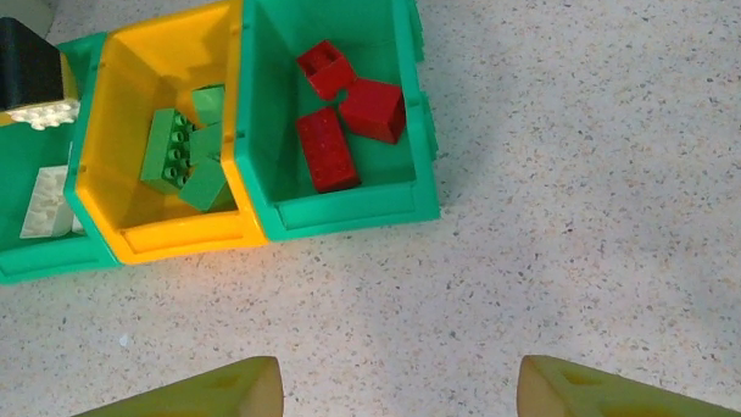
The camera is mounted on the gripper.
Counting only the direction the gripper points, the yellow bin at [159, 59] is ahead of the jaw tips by thirty-four centimetres.
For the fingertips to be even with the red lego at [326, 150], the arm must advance twenty-six centimetres.
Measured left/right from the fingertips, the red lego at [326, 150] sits five centimetres left.
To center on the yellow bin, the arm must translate left.
